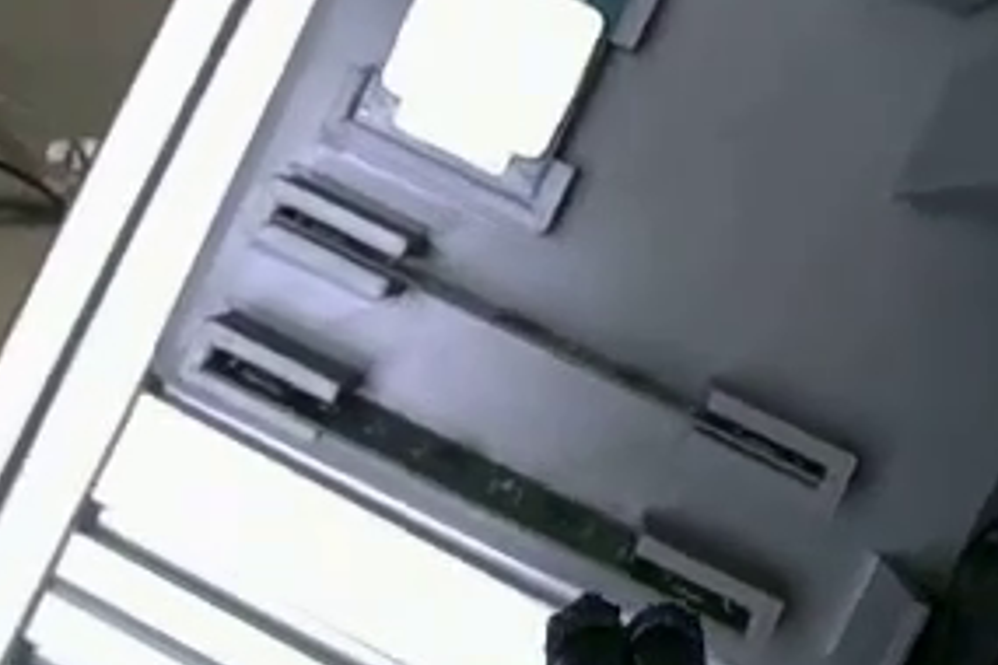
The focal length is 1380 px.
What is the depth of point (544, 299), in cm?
32.6
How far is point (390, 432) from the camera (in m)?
0.318
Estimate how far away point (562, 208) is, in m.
0.322
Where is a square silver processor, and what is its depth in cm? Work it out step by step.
Position in the image: (499, 36)
Edge pixels: (406, 15), (578, 93)
Apparent span = √((578 - 406)² + (93 - 15)²) = 189 px
Physical span ≈ 4.3 cm
Depth = focal length × physical span / apparent span = 1380 × 4.3 / 189 = 31.4 cm
